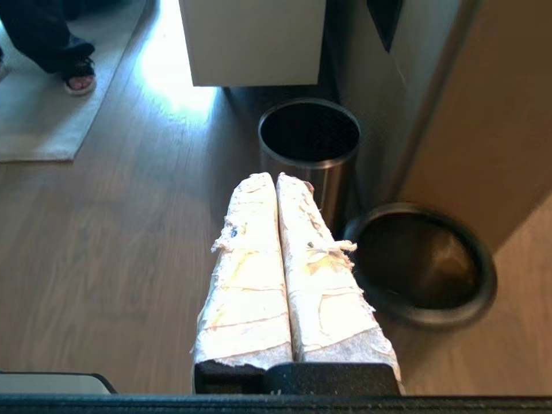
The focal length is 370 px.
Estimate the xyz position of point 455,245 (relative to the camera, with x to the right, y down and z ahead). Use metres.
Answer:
(0.263, 0.058, 0.577)

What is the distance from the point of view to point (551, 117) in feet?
1.856

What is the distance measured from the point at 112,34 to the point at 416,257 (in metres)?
1.607

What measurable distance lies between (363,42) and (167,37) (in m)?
1.025

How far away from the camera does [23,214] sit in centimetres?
94.0

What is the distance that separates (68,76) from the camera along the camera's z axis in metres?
1.285

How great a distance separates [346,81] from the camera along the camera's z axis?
3.608 feet

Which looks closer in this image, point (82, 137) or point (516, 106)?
point (516, 106)

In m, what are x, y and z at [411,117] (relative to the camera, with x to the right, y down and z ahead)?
(0.203, -0.135, 0.584)

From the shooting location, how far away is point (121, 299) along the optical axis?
0.799 meters

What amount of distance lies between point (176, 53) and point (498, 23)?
131.2cm

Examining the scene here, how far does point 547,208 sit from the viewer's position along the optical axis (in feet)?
3.289

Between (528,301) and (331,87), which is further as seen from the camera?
(331,87)

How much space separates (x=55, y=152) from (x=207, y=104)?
0.515 meters

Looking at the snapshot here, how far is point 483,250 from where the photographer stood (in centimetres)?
54.8

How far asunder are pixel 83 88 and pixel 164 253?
0.805 meters

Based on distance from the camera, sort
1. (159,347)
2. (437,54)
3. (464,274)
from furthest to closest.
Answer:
(159,347) → (464,274) → (437,54)

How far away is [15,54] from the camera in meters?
1.472

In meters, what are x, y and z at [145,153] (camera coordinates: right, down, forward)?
(-0.403, -0.165, 1.108)

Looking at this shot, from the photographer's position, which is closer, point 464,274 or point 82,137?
point 464,274

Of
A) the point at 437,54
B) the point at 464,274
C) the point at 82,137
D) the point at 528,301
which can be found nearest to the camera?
the point at 437,54

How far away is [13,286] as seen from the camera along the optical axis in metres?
0.805

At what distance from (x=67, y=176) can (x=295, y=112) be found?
0.701 metres
